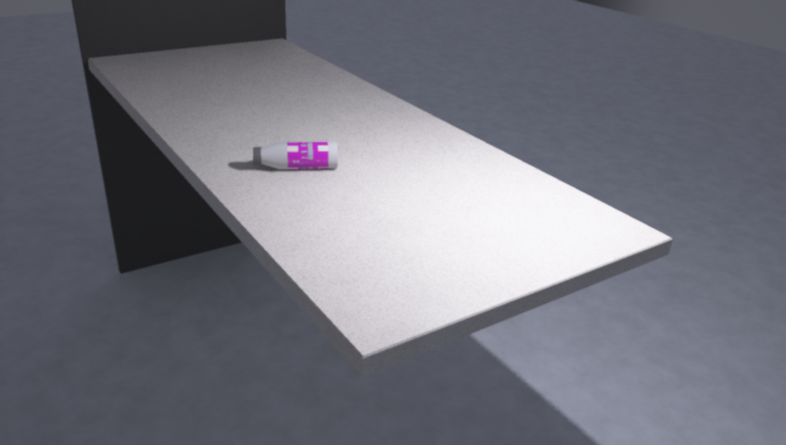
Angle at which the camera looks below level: 28 degrees
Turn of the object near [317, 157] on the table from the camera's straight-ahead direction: 80 degrees
